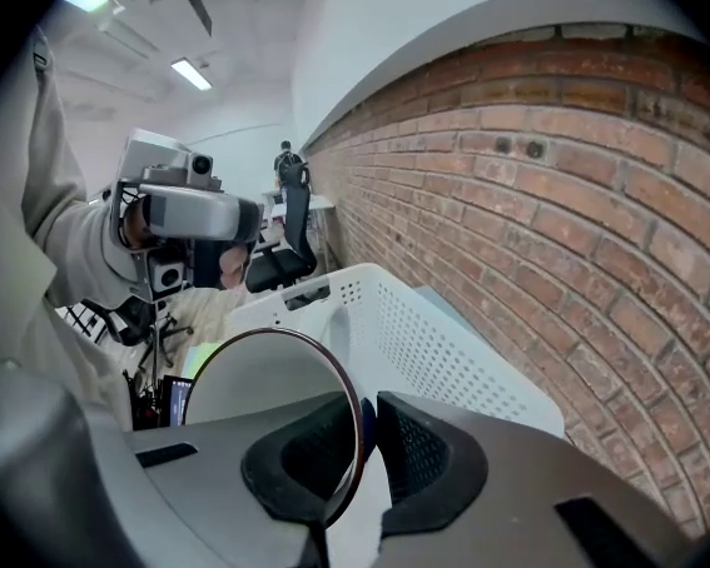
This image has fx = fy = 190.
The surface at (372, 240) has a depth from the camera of 106 cm.
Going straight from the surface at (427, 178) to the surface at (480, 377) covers 55 cm.
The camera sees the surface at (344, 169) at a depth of 126 cm.
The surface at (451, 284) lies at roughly 52 cm from the camera.
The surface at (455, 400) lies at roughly 22 cm from the camera.
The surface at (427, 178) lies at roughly 51 cm from the camera.
